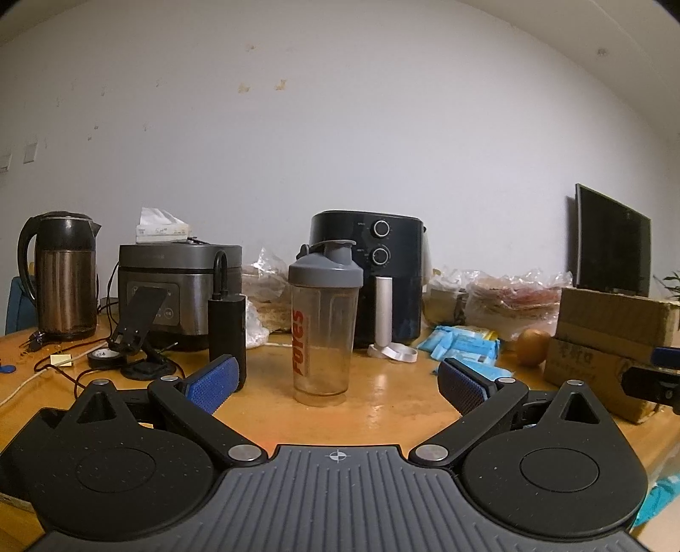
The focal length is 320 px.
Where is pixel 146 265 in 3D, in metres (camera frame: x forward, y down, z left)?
(0.497, -0.039, 0.345)

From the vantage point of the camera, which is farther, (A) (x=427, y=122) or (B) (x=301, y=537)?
(A) (x=427, y=122)

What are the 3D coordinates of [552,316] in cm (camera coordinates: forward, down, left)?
(56.2, 6.5, -45.8)

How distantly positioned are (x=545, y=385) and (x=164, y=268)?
700mm

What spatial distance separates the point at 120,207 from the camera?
0.947 metres

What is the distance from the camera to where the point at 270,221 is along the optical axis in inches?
41.13

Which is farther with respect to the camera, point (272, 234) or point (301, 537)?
point (272, 234)

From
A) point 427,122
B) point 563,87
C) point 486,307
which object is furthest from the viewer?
point 563,87

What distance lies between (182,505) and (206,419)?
0.110ft

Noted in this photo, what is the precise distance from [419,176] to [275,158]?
0.535 metres

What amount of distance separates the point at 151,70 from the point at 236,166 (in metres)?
0.635

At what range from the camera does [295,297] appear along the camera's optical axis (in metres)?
0.363

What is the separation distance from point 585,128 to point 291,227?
1.797 m

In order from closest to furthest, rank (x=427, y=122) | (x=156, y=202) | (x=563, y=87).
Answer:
(x=156, y=202)
(x=427, y=122)
(x=563, y=87)

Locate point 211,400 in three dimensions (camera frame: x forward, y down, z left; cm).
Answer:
(11.0, 4.4, 4.9)

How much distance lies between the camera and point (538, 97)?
1.186 meters

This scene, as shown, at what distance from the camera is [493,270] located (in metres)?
1.207

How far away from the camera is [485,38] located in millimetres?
1114

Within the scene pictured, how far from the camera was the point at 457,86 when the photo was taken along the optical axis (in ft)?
3.641

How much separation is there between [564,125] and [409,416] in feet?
5.841

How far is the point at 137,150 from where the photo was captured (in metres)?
0.934

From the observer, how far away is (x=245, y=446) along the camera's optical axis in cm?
6.3

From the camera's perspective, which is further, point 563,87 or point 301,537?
point 563,87
